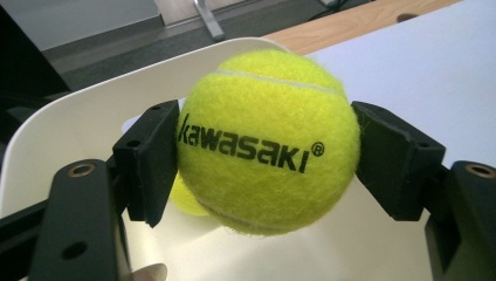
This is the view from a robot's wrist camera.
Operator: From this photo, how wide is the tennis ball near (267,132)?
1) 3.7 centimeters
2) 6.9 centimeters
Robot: 2)
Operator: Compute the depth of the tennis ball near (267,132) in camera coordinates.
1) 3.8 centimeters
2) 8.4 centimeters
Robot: 2)
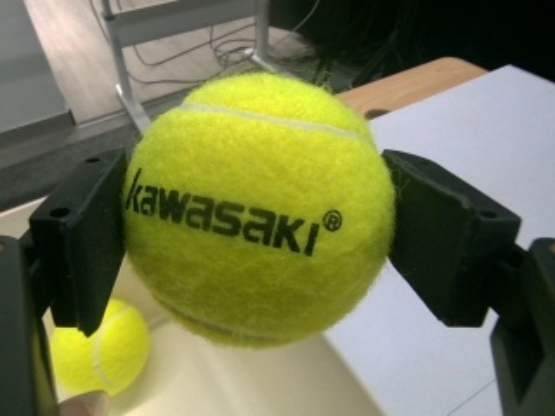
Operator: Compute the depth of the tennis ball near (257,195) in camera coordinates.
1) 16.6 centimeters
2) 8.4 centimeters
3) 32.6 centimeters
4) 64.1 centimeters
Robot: 2)
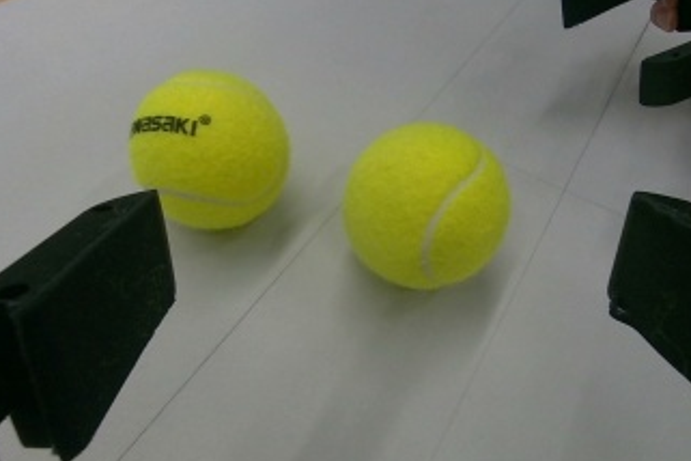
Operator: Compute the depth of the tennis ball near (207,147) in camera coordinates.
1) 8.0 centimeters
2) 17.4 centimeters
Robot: 2)
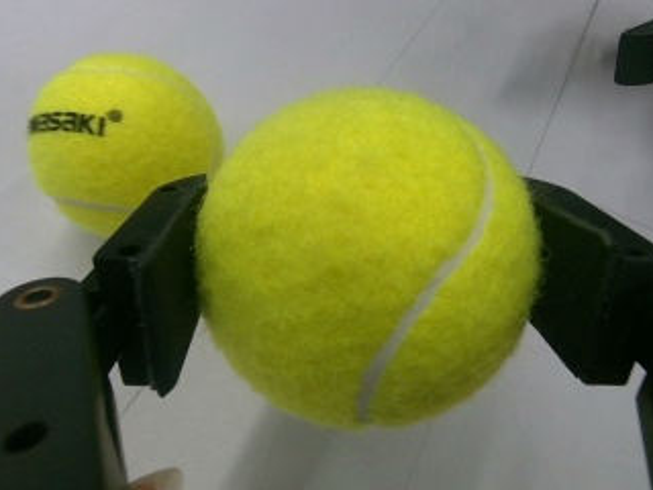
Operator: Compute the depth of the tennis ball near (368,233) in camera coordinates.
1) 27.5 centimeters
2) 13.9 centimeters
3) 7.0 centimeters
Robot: 3)
